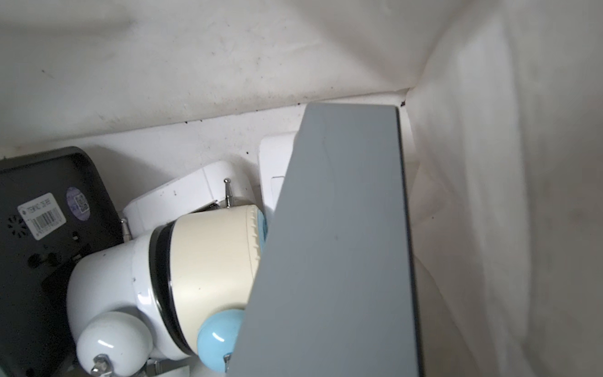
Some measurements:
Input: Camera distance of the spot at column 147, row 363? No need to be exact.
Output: Maybe 15 cm.
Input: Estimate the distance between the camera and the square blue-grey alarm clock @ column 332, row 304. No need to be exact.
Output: 7 cm.
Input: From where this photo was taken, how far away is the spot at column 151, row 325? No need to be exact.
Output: About 14 cm from the camera.
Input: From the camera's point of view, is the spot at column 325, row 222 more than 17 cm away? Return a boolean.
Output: false
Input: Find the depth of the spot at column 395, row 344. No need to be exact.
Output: Approximately 6 cm.
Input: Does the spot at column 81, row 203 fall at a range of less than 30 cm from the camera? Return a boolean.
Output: true
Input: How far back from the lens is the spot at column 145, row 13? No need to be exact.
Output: It's roughly 12 cm from the lens.
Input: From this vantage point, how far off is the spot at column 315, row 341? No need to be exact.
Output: About 7 cm.
